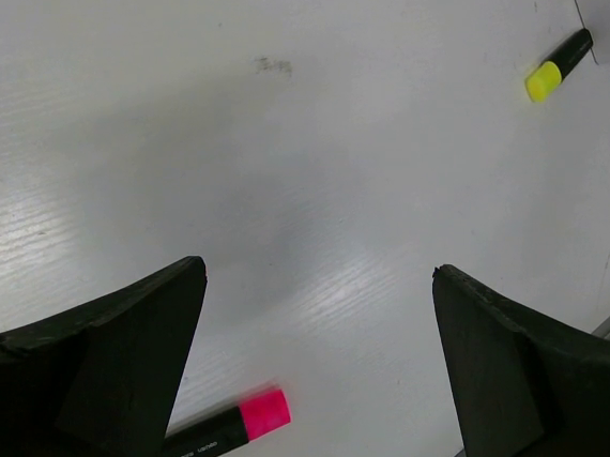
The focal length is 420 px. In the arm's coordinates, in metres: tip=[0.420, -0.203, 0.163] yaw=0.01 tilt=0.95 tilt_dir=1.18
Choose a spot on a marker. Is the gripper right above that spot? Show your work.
Marker: pixel (259, 414)
Spot straight below the gripper: (219, 240)
Offset right in the picture ~ 0.025 m
Offset up in the picture ~ -0.120 m
Picture right, in the arm's axes = (cos(yaw), sin(yaw)) = (cos(0.01), sin(0.01)) = (1.000, 0.010)
Picture up, in the arm's axes = (-sin(yaw), cos(yaw)) = (-0.010, 1.000)
Move = offset right * picture right + offset up * picture up = 0.025 * (1.000, 0.010) + (-0.120) * (-0.010, 1.000) = (0.026, -0.120) m
Goal = tip + move = (0.420, -0.203) + (0.026, -0.120) = (0.446, -0.323) m
Distance to move = sqrt(0.026**2 + (-0.120)**2) = 0.123 m
Lined up (within 0.02 m)? 0.123 >= 0.02, so no
